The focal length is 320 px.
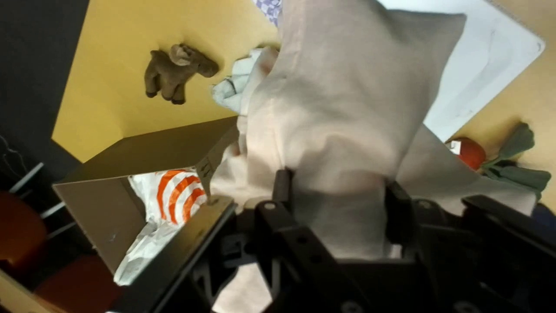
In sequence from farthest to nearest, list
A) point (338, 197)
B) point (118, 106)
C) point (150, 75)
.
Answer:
point (118, 106) > point (150, 75) > point (338, 197)

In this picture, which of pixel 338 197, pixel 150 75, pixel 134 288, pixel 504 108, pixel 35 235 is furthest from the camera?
pixel 35 235

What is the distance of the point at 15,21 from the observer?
6.707ft

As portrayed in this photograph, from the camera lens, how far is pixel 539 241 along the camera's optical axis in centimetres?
10.4

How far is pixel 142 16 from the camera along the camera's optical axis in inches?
31.71

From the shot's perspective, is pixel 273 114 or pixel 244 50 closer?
pixel 273 114

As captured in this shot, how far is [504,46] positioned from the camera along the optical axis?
18.08 inches

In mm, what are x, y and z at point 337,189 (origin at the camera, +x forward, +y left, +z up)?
(148, -28, -15)

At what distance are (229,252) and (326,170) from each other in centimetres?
6.0

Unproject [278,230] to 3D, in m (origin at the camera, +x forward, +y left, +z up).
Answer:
(0.101, 0.000, -0.023)

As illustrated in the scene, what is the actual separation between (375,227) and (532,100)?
66.5cm

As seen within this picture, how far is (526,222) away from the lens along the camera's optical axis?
114 mm

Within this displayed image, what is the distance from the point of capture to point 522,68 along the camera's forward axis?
461 mm

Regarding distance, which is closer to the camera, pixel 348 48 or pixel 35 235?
pixel 348 48

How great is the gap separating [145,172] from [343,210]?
64.0 centimetres

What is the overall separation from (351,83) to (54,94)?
2.69m

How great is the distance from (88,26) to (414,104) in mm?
982

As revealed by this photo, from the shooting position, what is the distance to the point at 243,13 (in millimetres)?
718

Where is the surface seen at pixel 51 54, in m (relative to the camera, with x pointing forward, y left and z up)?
(2.085, 1.477, 0.671)

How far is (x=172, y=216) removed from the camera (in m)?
0.93

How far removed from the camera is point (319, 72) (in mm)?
159

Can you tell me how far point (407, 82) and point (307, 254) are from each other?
0.352 feet

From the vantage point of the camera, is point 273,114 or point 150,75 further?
point 150,75
